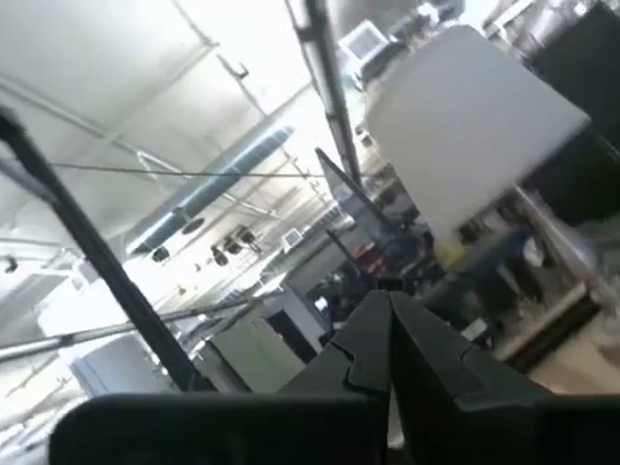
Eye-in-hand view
From the look of it, the surface at <243, 38> is 3.00 m from the camera.
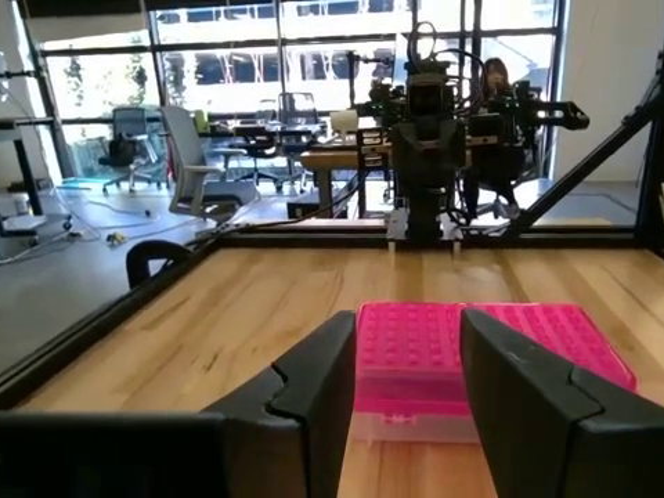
From the look of it, the surface at <280, 158> is 3.93 m from the camera.
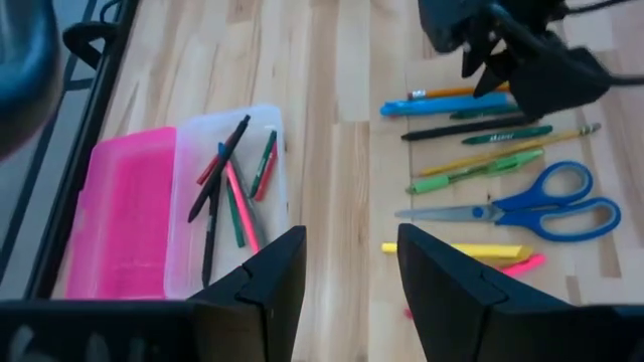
From the look of it, the surface at <231, 245> is 0.37 m from the camera.
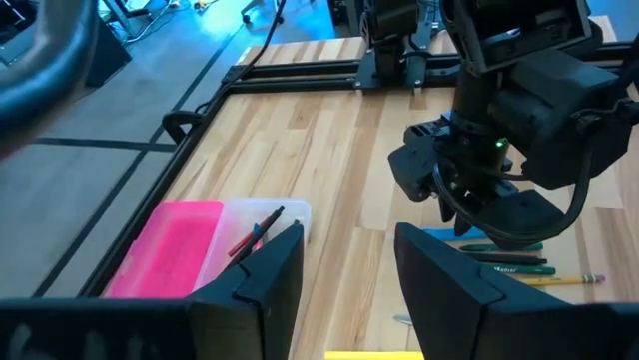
From the look of it, the surface at <172, 176> is 0.60 m from the camera.
